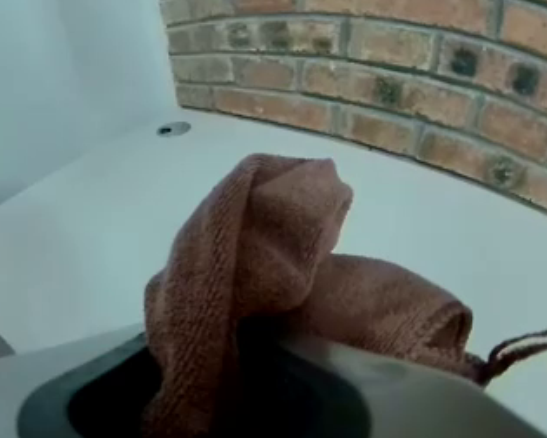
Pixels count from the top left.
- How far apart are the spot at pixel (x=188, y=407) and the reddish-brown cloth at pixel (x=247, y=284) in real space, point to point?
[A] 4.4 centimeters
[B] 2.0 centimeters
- [A]
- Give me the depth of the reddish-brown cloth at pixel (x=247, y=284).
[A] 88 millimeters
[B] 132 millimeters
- [A]
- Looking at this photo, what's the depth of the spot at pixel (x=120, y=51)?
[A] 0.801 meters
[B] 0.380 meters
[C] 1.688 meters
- [B]
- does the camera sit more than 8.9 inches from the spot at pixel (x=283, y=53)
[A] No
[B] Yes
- [B]
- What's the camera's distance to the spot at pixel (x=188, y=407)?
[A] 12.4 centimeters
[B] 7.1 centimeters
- [B]
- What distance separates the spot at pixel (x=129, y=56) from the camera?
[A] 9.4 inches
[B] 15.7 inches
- [B]
